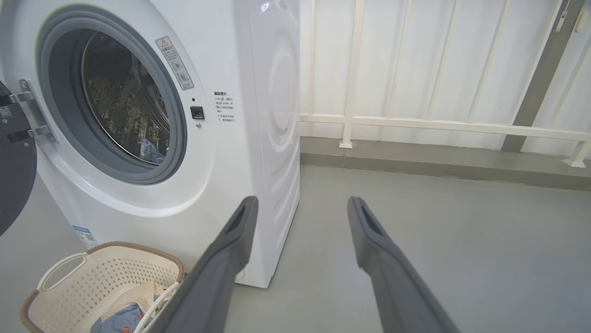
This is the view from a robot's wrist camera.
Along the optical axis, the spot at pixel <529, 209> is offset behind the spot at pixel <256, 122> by 45.2 cm.
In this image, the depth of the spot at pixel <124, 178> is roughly 50.0 cm.
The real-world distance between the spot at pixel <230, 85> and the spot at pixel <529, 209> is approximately 115.5 cm.
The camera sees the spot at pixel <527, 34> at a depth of 88.1 cm.
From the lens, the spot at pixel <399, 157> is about 114.5 cm away.
